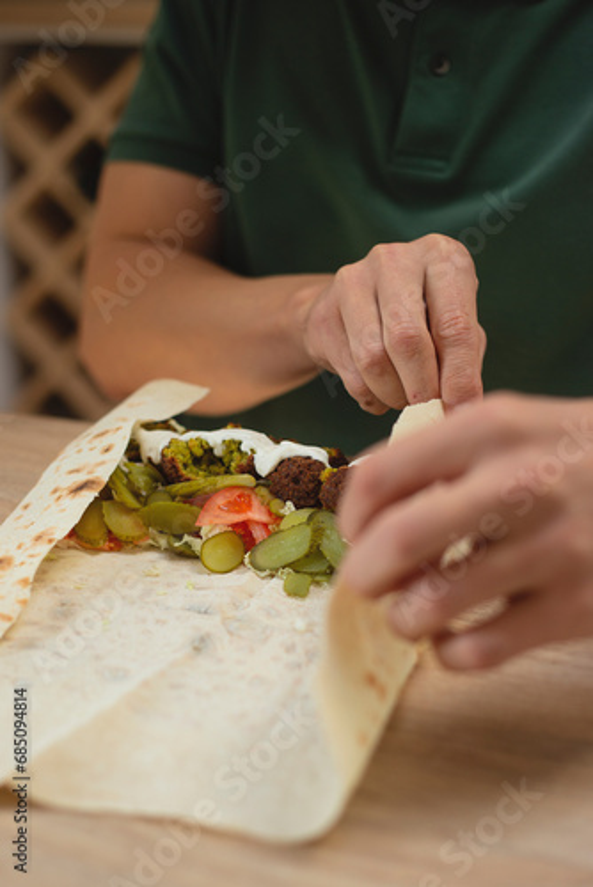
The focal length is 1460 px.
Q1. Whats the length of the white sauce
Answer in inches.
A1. 4.6

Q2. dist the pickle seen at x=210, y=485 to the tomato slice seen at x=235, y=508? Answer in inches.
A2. 1.2

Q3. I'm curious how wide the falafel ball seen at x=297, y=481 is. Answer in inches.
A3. 1.1

